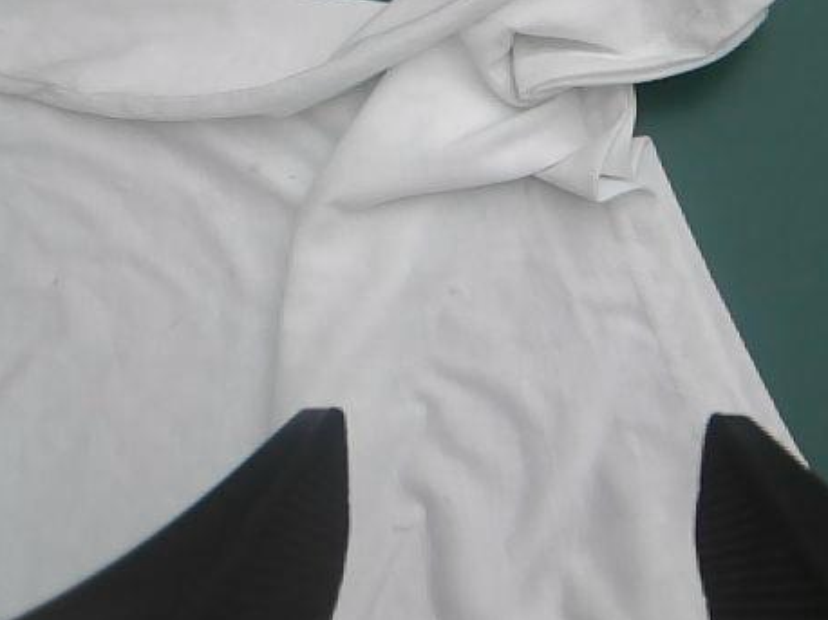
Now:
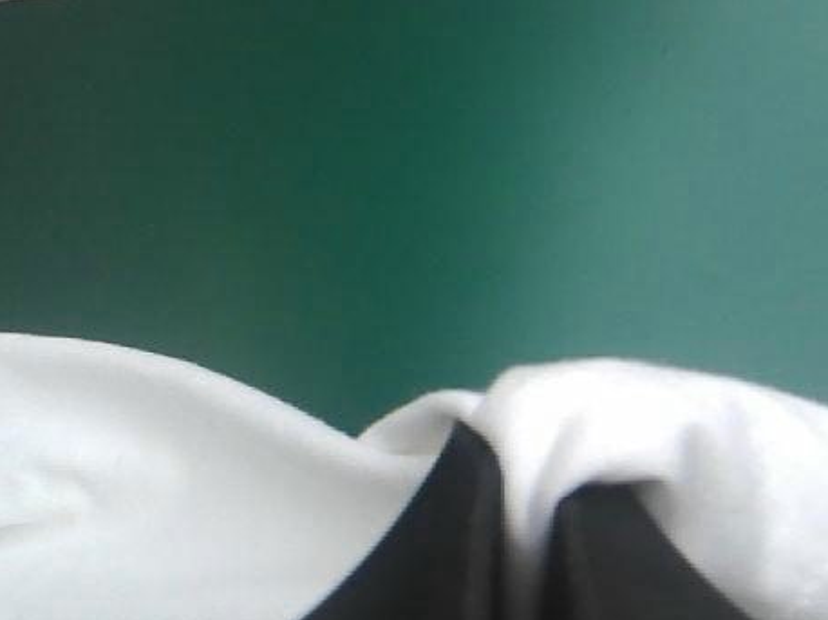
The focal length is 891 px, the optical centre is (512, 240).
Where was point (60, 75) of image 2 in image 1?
out of view
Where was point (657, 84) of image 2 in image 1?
out of view
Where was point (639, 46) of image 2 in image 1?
out of view
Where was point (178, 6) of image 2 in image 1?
out of view
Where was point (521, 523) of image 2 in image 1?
moved
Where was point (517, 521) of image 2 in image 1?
moved
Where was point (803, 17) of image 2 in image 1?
out of view
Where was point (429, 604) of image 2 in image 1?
on the gripper
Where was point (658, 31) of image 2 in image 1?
out of view
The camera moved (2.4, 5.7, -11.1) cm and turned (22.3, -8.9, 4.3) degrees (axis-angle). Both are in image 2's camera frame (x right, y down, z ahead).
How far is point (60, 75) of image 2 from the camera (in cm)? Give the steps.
Same point in image 1: out of view, so can't triangulate
Estimated depth ~ 63.8 cm
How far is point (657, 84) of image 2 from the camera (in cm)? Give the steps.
Same point in image 1: out of view, so can't triangulate
Estimated depth ~ 51.5 cm
